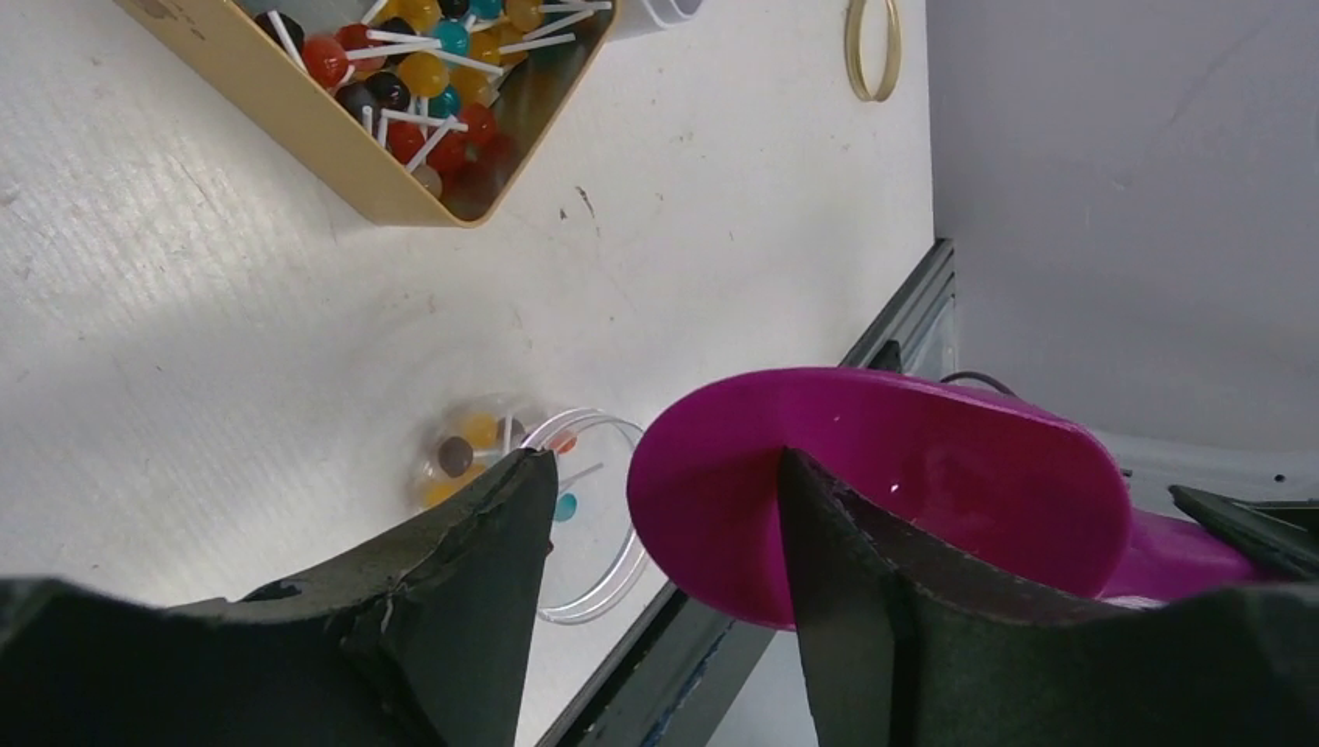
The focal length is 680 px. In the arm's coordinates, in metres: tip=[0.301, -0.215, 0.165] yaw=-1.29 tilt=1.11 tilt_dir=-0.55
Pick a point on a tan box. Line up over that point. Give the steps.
Tan box: pixel (207, 30)
Going straight down, the gripper lands at: (662, 464)
Offset right in the image: about -0.032 m
Offset up in the image: about 0.099 m
Image right, in the arm's axes = (cos(yaw), sin(yaw)) = (cos(-1.29), sin(-1.29)) = (0.277, -0.961)
Image up, in the arm's axes = (-sin(yaw), cos(yaw)) = (0.961, 0.277)
Move = offset right * image right + offset up * image up = -0.032 * (0.277, -0.961) + 0.099 * (0.961, 0.277) = (0.086, 0.058) m
Goal = tip + move = (0.301, -0.215) + (0.086, 0.058) = (0.387, -0.157) m
Distance to move = sqrt(0.086^2 + 0.058^2) = 0.104 m
Already lined up (within 0.02 m)? 0.104 >= 0.02, so no
